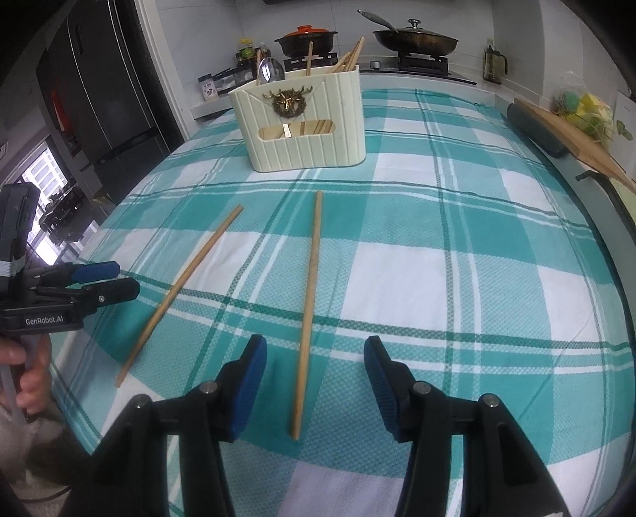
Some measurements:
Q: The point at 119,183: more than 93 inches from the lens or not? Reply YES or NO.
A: NO
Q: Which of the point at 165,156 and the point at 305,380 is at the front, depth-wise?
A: point at 305,380
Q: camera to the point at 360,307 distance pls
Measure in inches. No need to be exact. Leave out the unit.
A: 7
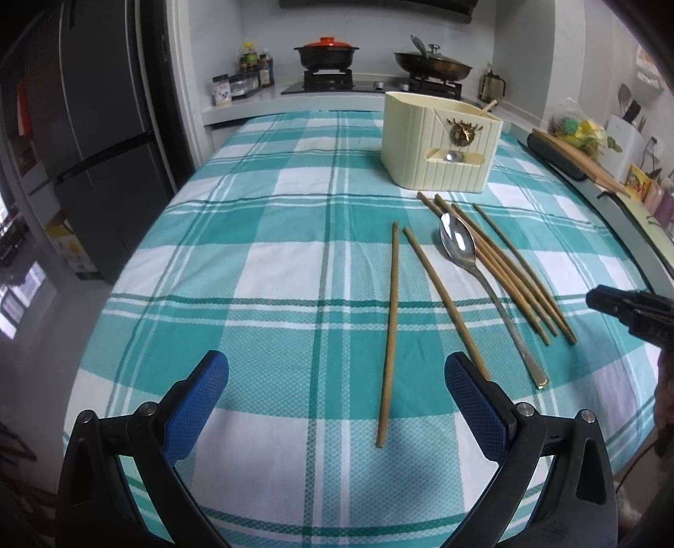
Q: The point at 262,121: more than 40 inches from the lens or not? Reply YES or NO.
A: NO
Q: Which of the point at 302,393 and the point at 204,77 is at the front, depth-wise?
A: point at 302,393
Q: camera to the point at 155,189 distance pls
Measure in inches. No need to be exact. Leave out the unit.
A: 29
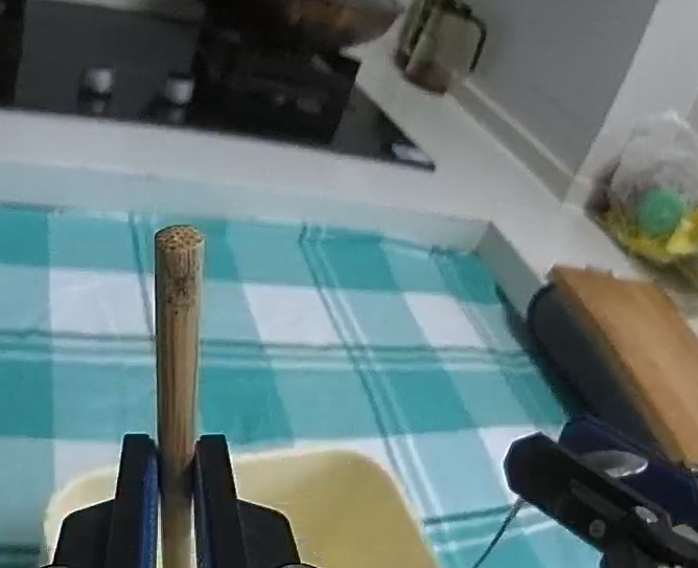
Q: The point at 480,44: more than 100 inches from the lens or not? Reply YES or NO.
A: NO
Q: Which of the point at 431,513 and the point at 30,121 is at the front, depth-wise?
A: point at 431,513
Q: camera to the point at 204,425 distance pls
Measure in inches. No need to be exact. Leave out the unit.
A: 17
